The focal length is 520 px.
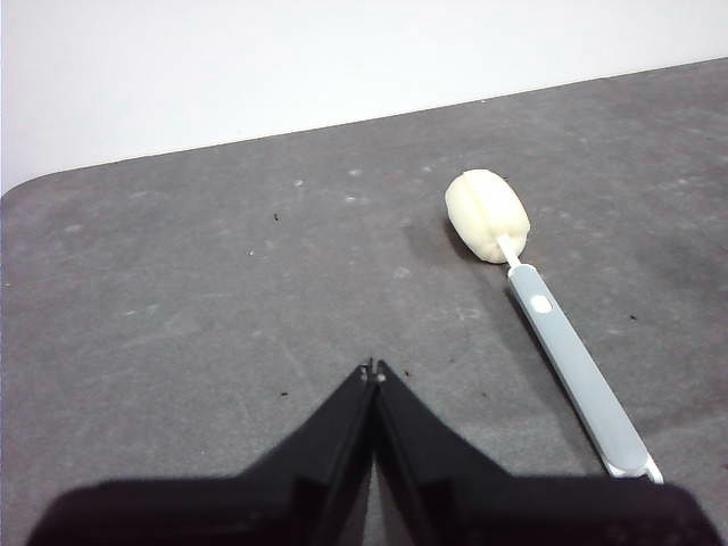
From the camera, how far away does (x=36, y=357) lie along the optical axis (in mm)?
360

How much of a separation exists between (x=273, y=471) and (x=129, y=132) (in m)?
0.717

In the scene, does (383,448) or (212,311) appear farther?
(212,311)

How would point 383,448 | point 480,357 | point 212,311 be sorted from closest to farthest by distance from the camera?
point 383,448
point 480,357
point 212,311

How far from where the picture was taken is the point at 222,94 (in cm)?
68.9

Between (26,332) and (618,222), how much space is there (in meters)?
0.469

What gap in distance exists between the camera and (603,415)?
24.5 cm

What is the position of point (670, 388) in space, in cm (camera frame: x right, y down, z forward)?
(15.7, 6.0, 27.3)

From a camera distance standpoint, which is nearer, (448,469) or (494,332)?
(448,469)

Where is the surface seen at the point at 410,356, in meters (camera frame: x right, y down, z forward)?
(0.023, 0.051, 0.316)

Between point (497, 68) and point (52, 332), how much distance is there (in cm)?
65.1

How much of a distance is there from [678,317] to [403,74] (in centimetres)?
52.9

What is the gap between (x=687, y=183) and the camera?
468 millimetres

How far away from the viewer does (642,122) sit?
0.609 metres

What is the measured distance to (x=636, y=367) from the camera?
0.288 meters

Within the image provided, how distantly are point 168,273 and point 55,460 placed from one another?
7.40 inches

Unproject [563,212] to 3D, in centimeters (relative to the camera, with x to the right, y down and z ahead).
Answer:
(16.6, -5.4, 45.1)

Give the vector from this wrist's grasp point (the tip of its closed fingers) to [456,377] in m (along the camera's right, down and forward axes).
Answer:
(0.049, 0.033, 0.164)

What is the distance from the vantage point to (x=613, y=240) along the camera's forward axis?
1.323 ft

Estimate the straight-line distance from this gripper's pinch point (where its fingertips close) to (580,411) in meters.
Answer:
0.167

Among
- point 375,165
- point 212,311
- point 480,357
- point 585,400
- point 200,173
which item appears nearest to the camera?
point 585,400

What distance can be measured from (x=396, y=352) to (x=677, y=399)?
0.500 ft

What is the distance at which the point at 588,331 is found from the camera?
1.042ft

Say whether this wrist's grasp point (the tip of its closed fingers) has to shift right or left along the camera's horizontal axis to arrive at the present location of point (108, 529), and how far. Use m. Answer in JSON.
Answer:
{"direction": "left", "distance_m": 0.026}

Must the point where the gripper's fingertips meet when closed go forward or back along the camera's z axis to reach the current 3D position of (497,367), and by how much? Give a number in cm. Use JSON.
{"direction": "forward", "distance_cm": 16.7}

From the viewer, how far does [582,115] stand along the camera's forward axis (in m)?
0.657

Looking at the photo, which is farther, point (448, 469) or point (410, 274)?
point (410, 274)
